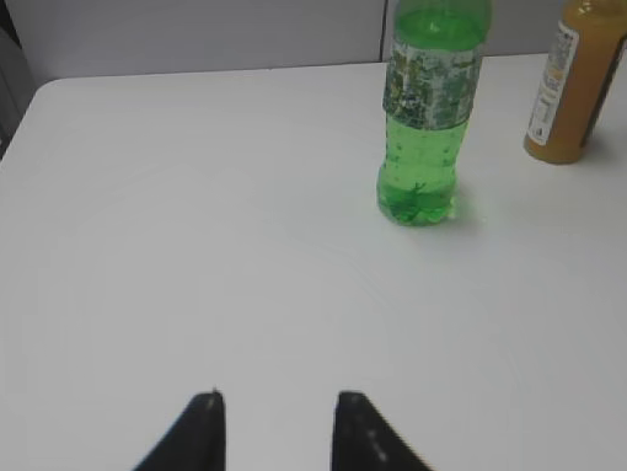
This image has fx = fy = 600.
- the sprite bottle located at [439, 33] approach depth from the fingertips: 29.0 centimeters
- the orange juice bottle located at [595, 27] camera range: 43.1 centimeters
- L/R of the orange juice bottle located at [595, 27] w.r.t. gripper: Right
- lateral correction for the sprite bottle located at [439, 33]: Right
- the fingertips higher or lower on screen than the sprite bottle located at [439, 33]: Lower
